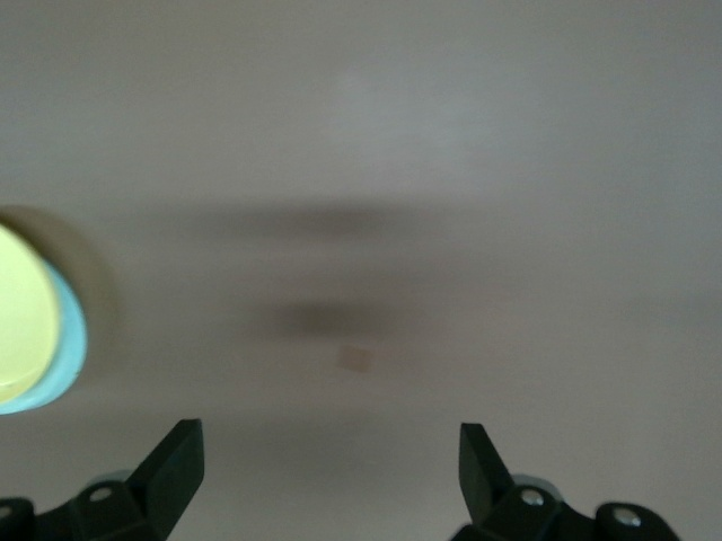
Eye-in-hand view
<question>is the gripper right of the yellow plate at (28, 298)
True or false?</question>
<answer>True.</answer>
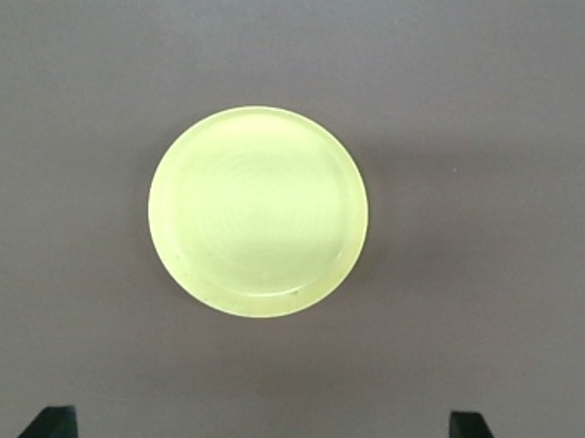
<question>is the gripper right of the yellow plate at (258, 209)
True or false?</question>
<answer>True.</answer>
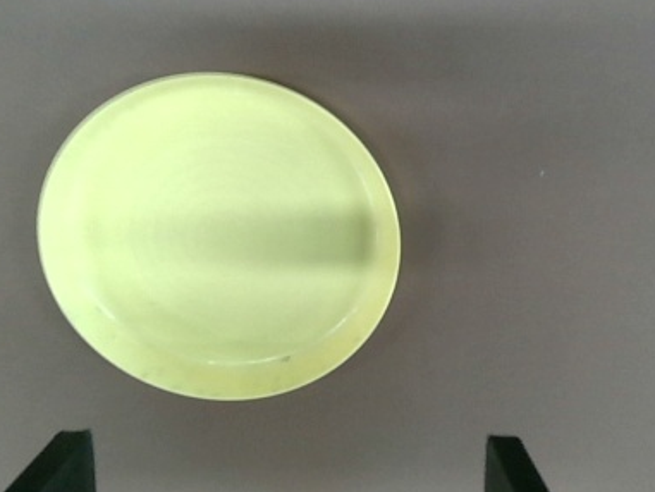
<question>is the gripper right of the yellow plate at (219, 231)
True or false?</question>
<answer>True.</answer>
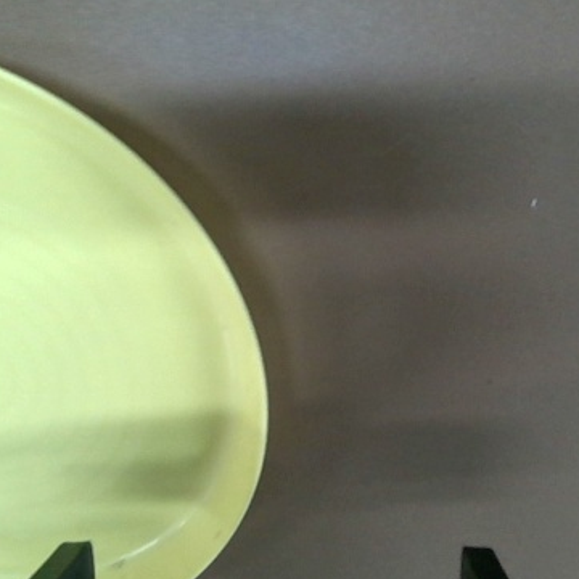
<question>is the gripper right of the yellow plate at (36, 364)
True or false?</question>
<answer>True.</answer>
